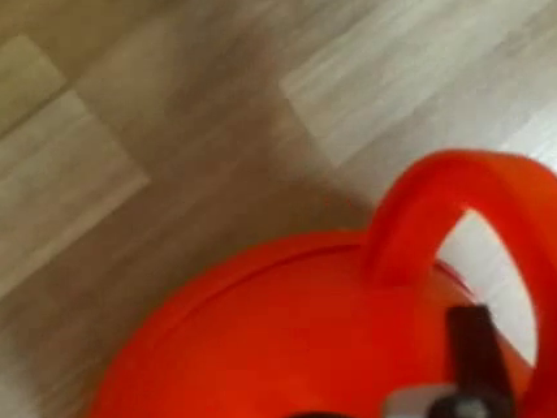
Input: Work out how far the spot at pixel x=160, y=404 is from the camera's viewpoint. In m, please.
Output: 0.200 m
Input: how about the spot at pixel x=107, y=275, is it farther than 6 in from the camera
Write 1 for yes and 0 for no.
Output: 1
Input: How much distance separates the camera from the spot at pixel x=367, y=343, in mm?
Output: 196 mm
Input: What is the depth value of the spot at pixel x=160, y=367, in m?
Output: 0.207 m
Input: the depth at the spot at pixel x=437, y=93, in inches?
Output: 9.3 in
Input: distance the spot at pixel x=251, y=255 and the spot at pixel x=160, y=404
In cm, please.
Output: 4.4 cm
